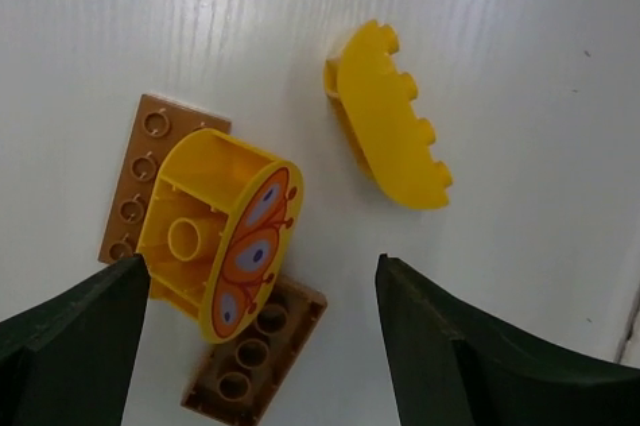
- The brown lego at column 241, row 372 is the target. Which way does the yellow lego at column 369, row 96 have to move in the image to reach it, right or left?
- Left
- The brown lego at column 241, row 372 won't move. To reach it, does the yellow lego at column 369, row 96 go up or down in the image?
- Down
